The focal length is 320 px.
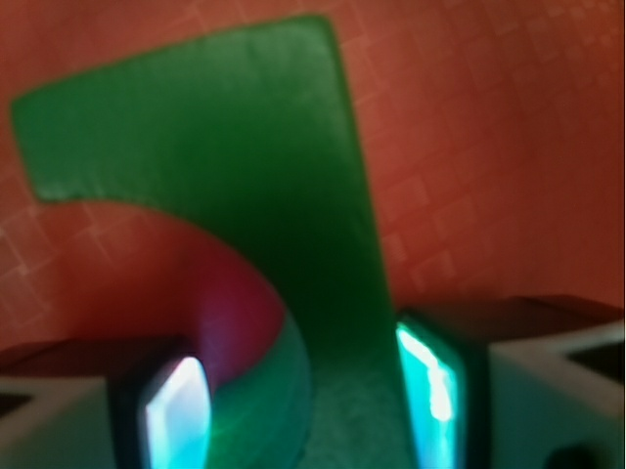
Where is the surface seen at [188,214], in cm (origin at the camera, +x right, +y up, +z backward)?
(-2.1, 0.5, -6.3)

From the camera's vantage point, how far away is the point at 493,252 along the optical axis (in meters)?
0.078

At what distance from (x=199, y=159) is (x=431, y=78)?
0.175 ft

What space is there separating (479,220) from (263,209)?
0.170 ft

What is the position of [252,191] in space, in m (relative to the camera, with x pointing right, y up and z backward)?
(-0.009, 0.009, -0.063)

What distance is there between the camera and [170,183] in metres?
0.062

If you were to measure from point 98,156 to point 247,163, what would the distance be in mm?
29

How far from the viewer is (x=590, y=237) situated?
80mm

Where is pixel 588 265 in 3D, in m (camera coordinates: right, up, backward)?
(0.080, -0.007, -0.082)

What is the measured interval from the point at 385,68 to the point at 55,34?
7.0cm

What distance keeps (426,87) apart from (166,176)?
58 millimetres

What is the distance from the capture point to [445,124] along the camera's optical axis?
0.071 meters

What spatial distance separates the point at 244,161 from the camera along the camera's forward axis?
0.204 feet

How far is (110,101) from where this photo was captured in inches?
2.30

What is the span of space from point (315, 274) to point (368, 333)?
0.018 m

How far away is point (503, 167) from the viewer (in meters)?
0.074

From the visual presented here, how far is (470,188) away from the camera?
7.4 cm

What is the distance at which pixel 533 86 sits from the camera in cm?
7.2
